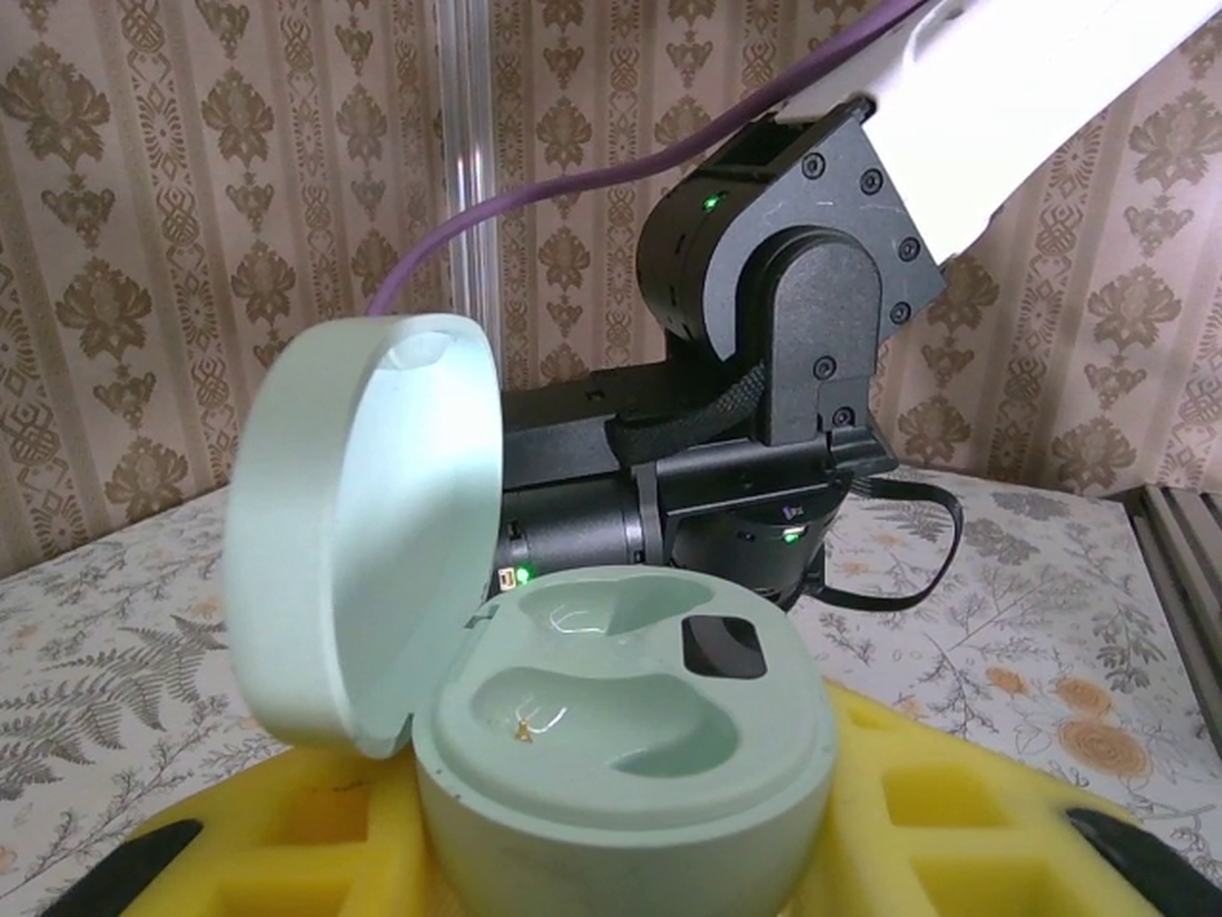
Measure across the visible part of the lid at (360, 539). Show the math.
Real size ≈ 3.5 cm
Endpoints: (340, 746), (382, 320)
Apparent size = sqrt((382 - 340)^2 + (746 - 320)^2) = 428 px
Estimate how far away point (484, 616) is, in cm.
8.4
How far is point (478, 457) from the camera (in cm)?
10.1
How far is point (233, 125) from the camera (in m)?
0.604
